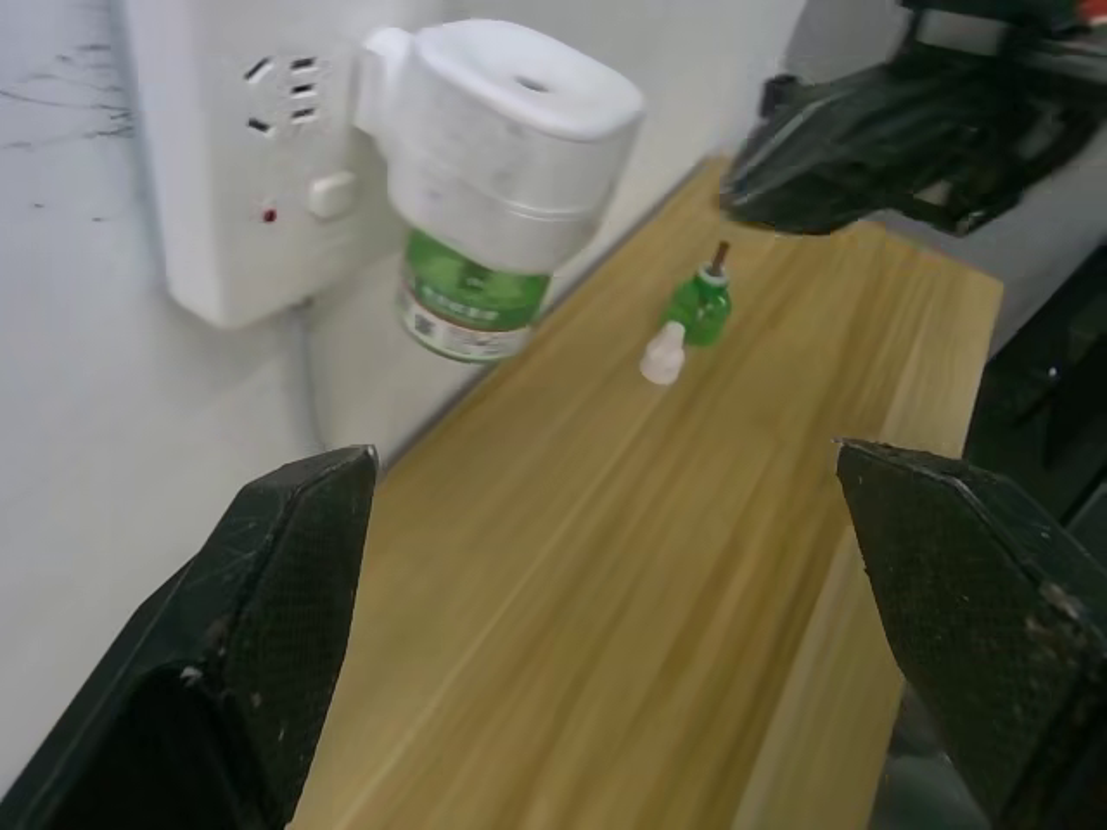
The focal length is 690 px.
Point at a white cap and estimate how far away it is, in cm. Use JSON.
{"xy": [661, 351], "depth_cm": 43.5}
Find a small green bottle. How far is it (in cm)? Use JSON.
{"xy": [701, 301], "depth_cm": 44.8}
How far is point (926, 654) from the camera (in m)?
0.080
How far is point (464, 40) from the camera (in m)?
0.160
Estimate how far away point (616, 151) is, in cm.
16.3
